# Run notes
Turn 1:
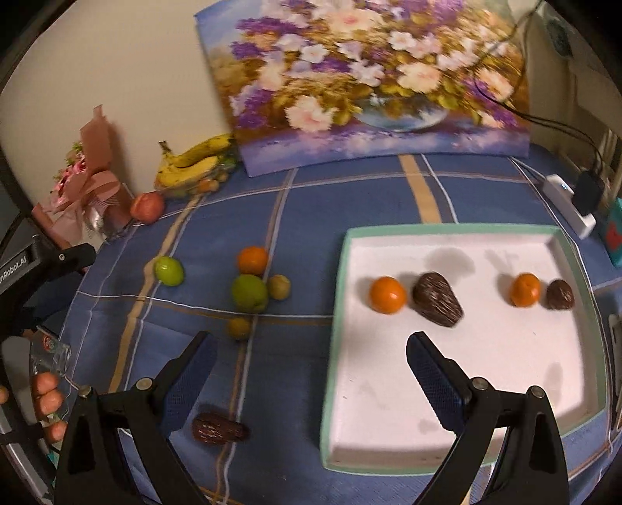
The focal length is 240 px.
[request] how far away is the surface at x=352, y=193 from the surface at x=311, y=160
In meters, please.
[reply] 0.133 m
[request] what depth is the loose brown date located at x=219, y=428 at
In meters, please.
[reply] 0.166 m
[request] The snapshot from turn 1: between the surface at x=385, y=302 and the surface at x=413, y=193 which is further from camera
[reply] the surface at x=413, y=193
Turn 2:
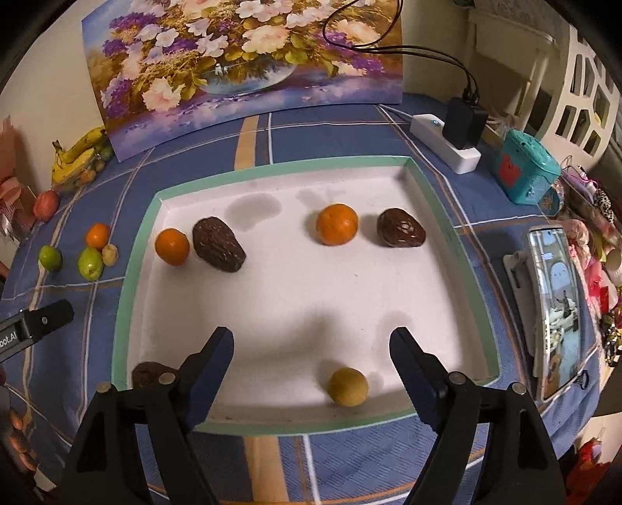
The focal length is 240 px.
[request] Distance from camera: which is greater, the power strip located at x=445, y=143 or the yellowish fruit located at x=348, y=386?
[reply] the power strip
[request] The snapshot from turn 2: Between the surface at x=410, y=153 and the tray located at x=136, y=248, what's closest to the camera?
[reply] the tray located at x=136, y=248
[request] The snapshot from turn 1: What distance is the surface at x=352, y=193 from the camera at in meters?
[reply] 0.330 m
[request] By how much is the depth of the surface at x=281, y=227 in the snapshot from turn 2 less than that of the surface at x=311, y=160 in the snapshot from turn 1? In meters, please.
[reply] 0.188 m
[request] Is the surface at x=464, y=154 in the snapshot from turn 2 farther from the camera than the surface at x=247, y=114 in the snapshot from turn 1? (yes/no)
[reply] no
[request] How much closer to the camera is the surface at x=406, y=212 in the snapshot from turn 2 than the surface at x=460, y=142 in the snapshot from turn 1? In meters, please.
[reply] 0.138 m
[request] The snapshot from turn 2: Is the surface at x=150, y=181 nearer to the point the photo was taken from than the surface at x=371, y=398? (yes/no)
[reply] no
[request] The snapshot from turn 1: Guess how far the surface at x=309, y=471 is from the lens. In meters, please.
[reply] 0.145 m
